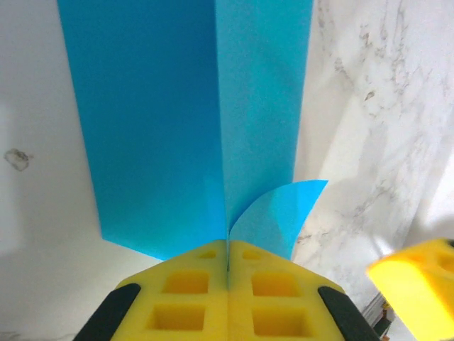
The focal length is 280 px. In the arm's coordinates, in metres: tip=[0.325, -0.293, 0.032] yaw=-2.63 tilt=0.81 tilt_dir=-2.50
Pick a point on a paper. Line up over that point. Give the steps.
Paper: pixel (157, 121)
Where the gripper would land: (195, 233)
Offset right in the picture ≈ -0.010 m
Offset up in the picture ≈ 0.045 m
Picture right, in the arm's axes = (cos(yaw), sin(yaw)) = (cos(-2.63), sin(-2.63)) = (-0.872, -0.490)
Picture up, in the arm's axes = (-sin(yaw), cos(yaw)) = (0.490, -0.872)
Move = offset right × picture right + offset up × picture up = -0.010 × (-0.872, -0.490) + 0.045 × (0.490, -0.872) = (0.031, -0.034) m
Target = tip + move = (0.325, -0.293) + (0.031, -0.034) = (0.356, -0.327) m
Length of the move = √(0.031² + (-0.034)²) = 0.046 m
Lined up already (within 0.02 m)? 0.046 ≥ 0.02, so no
